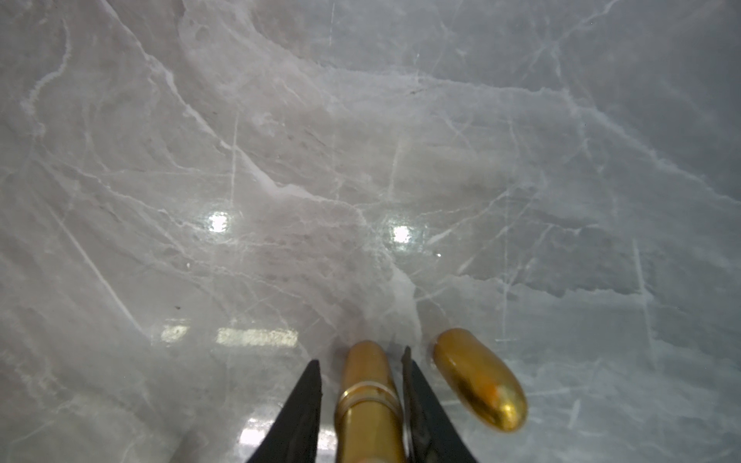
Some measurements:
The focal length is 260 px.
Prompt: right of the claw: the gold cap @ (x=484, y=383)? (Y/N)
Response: Y.

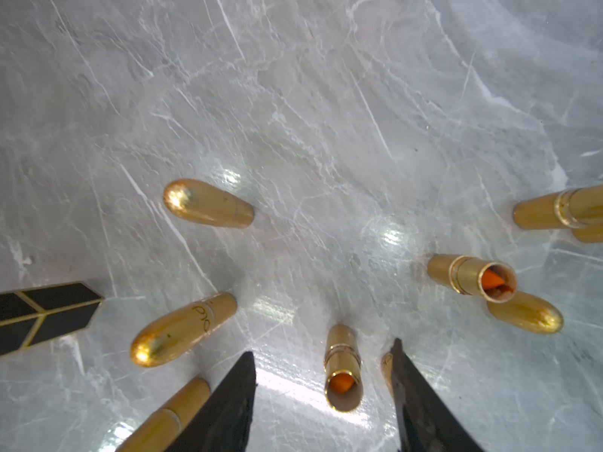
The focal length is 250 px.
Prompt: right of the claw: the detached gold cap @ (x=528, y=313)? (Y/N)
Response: Y.

